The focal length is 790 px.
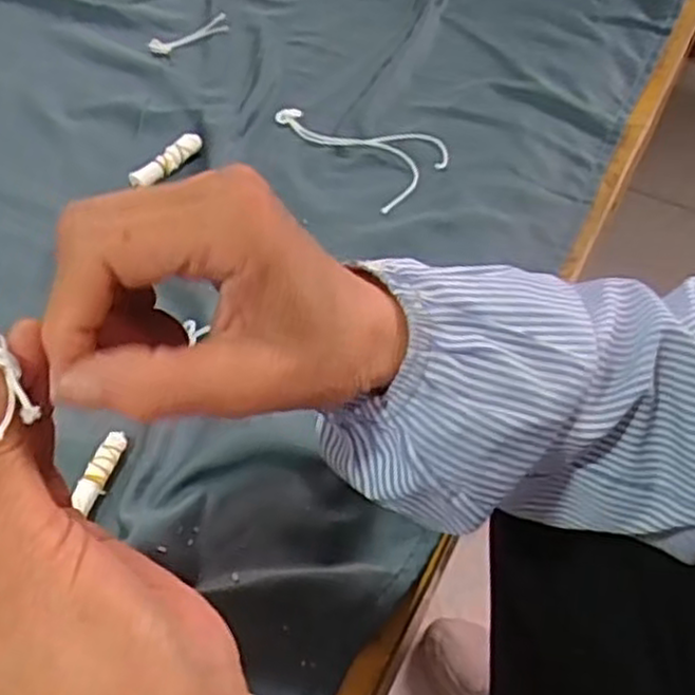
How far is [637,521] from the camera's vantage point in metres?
0.372

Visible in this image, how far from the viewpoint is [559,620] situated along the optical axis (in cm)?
63.2

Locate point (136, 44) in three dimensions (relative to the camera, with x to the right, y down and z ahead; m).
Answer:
(-0.198, -0.285, 0.736)

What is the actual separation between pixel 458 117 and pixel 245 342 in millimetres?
474

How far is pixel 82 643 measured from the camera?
19.4cm

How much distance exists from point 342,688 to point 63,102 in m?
0.533

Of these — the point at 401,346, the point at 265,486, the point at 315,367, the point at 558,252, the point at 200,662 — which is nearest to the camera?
the point at 200,662

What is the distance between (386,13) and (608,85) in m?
0.242

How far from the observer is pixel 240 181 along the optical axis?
24.6 cm

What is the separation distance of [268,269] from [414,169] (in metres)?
0.396

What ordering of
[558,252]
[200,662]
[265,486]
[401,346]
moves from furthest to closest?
1. [558,252]
2. [265,486]
3. [401,346]
4. [200,662]

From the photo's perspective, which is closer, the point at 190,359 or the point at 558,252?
the point at 190,359

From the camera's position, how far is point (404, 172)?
0.611 metres

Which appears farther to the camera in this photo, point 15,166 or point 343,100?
point 343,100

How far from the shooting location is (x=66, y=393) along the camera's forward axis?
0.741 ft

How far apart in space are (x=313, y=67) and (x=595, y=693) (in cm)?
58.8

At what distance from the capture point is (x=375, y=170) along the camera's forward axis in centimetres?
61.9

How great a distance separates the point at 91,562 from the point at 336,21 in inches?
27.56

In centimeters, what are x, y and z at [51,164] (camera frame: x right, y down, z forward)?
(-23.7, -14.7, 62.1)

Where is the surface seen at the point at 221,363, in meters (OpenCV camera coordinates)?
(-0.038, 0.005, 0.235)

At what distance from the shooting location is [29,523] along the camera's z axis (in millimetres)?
206

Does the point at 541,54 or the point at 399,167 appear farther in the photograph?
the point at 541,54

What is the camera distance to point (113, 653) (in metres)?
0.196
